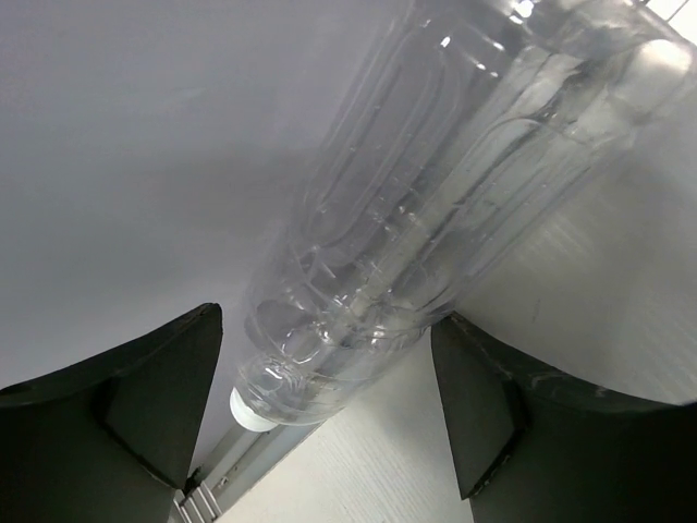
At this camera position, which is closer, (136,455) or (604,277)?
(136,455)

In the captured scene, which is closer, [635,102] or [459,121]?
[635,102]

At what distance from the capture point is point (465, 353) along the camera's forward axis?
10.8cm

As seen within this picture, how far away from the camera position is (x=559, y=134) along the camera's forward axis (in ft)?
0.367

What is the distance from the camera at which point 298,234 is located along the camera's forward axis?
16.2 centimetres

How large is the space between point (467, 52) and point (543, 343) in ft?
0.284

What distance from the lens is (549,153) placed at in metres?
0.114

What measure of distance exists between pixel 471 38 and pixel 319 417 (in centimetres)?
15.7

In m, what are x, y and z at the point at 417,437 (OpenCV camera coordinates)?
(0.031, 0.068, 0.170)

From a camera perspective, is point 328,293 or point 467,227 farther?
point 328,293

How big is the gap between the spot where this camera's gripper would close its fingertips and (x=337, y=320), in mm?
12

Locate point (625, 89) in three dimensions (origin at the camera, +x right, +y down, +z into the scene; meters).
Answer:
(0.069, -0.042, 0.102)

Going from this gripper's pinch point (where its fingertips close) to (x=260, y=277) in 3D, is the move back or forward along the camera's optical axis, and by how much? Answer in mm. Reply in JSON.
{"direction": "forward", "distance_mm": 28}

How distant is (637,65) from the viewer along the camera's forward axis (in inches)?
3.91

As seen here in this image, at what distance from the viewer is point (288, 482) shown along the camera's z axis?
9.53 inches

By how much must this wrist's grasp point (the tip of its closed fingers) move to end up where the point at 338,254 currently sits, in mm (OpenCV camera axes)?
(5, -21, 7)

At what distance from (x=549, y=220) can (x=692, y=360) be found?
4.8cm

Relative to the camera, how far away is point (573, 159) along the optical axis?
11.2cm

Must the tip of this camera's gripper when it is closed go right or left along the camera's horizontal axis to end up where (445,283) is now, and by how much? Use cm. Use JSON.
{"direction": "right", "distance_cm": 4.1}

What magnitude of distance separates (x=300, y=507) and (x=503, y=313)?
177 mm

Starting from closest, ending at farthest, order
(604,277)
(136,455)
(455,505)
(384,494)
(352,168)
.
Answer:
(136,455)
(604,277)
(352,168)
(455,505)
(384,494)

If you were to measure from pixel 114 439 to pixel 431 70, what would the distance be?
0.391 feet

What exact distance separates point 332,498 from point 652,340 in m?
0.170

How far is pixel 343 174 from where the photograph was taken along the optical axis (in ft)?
0.474

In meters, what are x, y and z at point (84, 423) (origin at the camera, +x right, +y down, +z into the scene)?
(-0.044, 0.027, 0.073)

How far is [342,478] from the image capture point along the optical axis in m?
0.209

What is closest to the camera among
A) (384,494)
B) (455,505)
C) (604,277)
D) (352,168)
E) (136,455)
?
(136,455)
